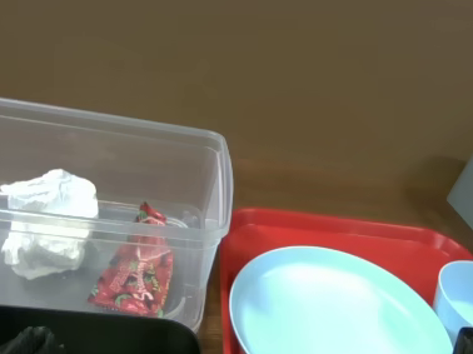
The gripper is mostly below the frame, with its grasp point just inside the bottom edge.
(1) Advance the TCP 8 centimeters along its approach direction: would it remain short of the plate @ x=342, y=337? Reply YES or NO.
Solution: YES
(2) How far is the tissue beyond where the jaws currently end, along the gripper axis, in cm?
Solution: 20.1 centimeters
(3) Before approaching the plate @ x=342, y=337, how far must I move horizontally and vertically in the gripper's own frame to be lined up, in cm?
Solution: Right: 7.0 centimeters, down: 17.6 centimeters
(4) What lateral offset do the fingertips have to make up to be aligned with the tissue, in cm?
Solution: Left: 17.1 centimeters
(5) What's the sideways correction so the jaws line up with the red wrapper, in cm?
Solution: Left: 10.1 centimeters
